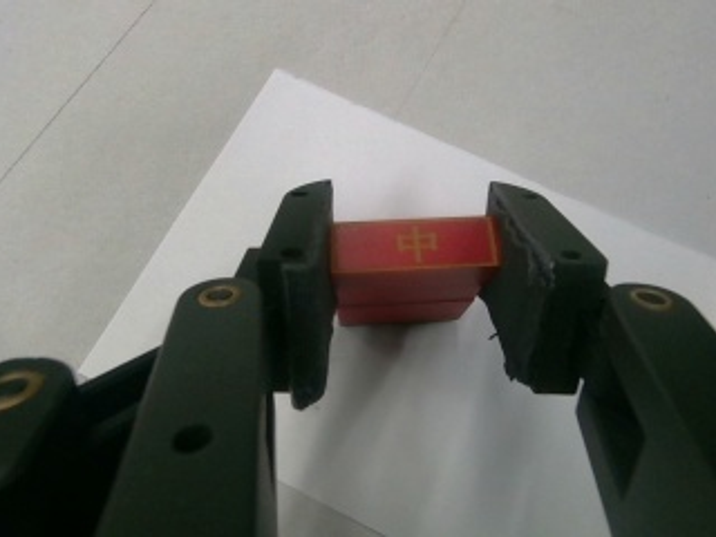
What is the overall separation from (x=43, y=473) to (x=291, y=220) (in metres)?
0.06

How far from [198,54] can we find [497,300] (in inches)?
4.87

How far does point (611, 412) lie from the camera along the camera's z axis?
7.7 cm

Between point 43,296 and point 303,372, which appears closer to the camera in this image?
point 303,372

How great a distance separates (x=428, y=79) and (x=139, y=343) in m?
0.12

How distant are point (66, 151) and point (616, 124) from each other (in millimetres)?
169

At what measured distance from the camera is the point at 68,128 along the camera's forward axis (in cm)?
15.0

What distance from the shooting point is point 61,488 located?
5.9cm

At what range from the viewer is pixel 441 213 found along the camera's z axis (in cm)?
14.1

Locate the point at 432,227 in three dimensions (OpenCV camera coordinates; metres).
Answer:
(0.016, -0.009, 0.102)

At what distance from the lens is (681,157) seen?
14.6 cm

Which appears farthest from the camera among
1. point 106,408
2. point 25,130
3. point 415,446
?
point 25,130

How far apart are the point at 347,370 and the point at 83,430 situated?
71 mm

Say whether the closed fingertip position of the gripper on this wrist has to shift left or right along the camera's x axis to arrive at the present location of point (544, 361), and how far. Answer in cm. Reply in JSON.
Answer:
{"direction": "right", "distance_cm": 2.5}

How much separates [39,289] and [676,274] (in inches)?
7.00

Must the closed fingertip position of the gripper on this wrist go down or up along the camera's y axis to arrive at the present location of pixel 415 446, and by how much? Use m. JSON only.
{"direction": "down", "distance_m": 0.049}

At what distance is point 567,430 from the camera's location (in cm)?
12.3

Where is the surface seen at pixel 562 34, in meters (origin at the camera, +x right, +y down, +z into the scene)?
(0.069, -0.079, 0.160)

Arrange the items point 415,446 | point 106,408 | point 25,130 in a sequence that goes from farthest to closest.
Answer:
point 25,130 > point 415,446 > point 106,408

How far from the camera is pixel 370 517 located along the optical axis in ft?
0.38

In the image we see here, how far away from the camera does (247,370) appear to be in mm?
63

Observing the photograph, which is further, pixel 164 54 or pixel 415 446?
pixel 164 54

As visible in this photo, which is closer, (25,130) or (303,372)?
(303,372)

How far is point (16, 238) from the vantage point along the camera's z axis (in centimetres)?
13.9

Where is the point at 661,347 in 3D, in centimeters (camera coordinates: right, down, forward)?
(4.2, 1.1, 6.5)

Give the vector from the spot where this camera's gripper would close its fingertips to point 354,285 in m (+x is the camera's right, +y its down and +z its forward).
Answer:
(-0.009, 0.008, -0.005)

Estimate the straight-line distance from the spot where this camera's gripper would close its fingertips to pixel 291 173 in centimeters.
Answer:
5.2
